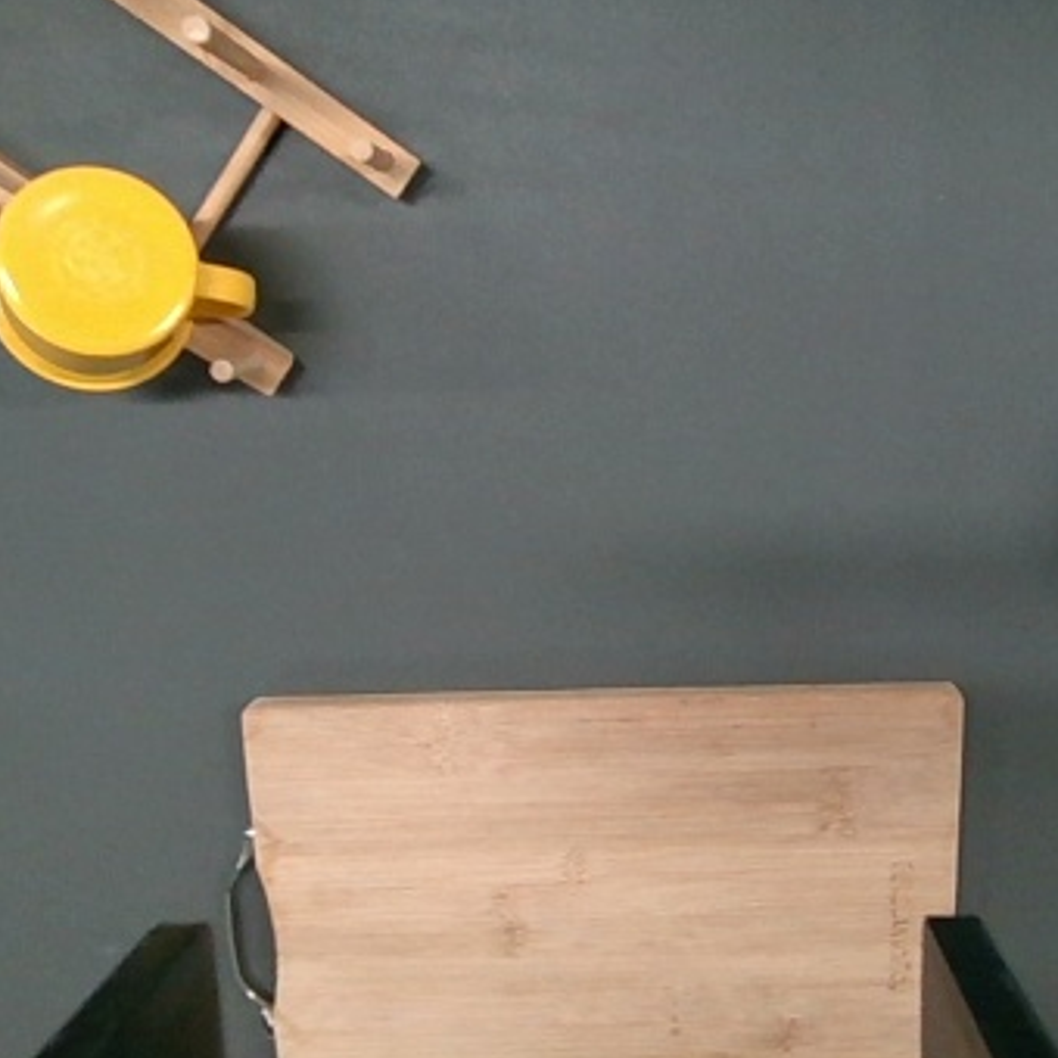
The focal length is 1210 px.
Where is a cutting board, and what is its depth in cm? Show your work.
Location: (583, 916)
Edge pixels: (276, 927), (948, 911)
Apparent size = sqrt((948 - 276)^2 + (927 - 911)^2) = 672 px
True size: about 32.2 cm
Depth = focal length * true size / apparent size = 1210 * 32.2 / 672 = 58.0 cm
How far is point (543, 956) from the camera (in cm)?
58.0
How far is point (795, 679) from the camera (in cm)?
56.2
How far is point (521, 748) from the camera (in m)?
0.556
